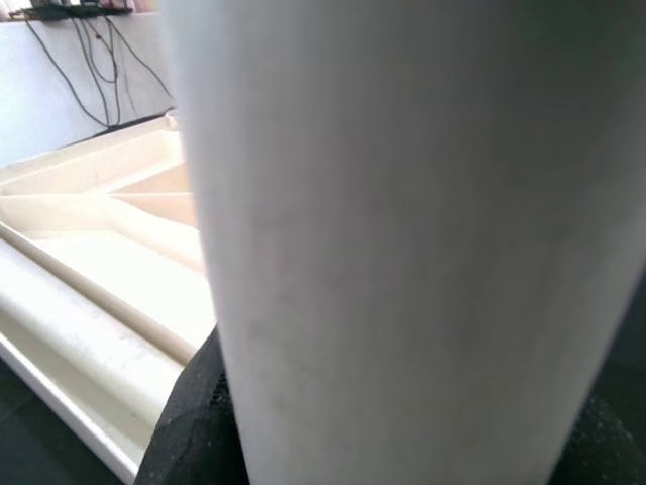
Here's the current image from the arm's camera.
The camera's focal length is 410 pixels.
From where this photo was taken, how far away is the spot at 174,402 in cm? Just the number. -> 6.5
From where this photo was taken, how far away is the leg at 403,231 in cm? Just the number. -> 4.5
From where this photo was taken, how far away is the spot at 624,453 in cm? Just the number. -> 6.0
